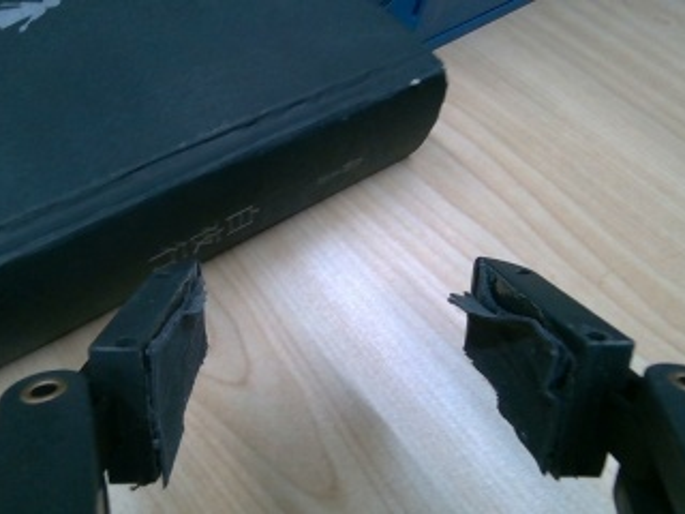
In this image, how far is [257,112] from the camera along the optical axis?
12.7cm

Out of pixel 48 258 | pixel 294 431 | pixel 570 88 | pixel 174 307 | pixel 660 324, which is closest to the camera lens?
pixel 174 307

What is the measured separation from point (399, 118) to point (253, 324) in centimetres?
7.9

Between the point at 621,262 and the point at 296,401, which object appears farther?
the point at 621,262

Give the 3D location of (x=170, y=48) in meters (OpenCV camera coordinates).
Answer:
(-0.051, -0.062, 0.132)

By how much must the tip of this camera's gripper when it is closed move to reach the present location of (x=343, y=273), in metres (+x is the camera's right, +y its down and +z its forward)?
(0.002, -0.001, 0.038)

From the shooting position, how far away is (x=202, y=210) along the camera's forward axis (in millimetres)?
119

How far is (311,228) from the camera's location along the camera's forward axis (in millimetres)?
157

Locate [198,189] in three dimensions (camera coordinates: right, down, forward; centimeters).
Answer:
(-3.7, -1.7, 11.6)

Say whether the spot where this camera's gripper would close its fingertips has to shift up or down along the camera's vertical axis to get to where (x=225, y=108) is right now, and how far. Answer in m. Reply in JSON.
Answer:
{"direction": "up", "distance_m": 0.047}

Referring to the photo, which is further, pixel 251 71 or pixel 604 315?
pixel 604 315

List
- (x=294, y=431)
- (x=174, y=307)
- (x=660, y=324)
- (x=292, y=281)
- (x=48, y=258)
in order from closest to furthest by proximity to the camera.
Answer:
(x=174, y=307) < (x=48, y=258) < (x=294, y=431) < (x=292, y=281) < (x=660, y=324)

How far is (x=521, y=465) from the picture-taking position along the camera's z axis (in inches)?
5.18

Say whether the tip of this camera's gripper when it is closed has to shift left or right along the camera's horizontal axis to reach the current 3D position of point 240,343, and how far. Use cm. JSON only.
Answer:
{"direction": "left", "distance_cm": 2.7}

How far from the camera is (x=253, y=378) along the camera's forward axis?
0.128 meters

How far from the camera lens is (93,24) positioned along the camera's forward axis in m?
0.131

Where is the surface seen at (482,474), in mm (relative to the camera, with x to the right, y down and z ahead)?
(37, 58, 128)

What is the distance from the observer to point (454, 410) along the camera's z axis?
0.445 ft

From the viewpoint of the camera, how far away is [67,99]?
116mm

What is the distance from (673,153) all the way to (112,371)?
239mm

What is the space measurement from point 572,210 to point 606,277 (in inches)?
1.12

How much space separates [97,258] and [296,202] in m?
0.061

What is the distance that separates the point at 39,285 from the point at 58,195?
0.85 inches

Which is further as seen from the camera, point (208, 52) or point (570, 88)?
point (570, 88)

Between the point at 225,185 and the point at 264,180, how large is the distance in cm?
1.2

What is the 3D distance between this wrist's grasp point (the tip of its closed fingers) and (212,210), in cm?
3.9

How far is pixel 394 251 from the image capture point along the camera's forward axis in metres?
0.159
